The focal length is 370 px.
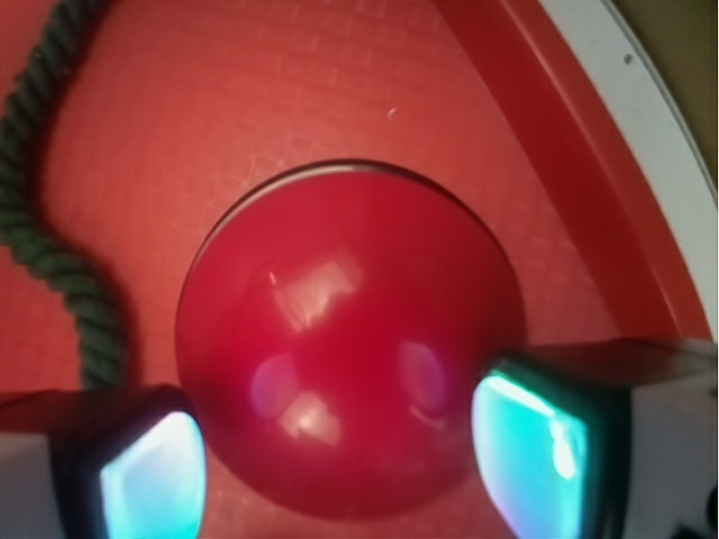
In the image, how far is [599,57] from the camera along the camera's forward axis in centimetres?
11.0

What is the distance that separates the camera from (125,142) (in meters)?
0.106

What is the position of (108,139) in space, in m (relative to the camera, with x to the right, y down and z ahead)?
(-0.070, -0.040, 0.106)

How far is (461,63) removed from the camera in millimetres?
105

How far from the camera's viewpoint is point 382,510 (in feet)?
0.242

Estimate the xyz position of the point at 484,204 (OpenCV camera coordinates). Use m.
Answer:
(0.041, -0.020, 0.105)

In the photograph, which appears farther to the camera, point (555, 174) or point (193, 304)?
point (555, 174)

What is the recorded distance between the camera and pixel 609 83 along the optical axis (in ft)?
0.361

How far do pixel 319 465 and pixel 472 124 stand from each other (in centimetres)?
9.7

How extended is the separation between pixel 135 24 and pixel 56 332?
0.097 meters

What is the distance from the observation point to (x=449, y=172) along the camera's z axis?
0.105m

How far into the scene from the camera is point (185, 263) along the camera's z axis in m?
0.106

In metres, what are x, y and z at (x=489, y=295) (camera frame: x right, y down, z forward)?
(0.031, 0.004, 0.076)

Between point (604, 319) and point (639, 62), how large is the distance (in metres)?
0.085

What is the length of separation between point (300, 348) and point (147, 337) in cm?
6.0

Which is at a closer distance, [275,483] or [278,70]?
[275,483]

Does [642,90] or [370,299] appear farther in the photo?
[642,90]

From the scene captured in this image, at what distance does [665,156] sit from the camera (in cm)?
11.0

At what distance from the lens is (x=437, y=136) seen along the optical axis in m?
0.105

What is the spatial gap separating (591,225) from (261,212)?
0.291ft

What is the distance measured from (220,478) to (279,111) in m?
0.109
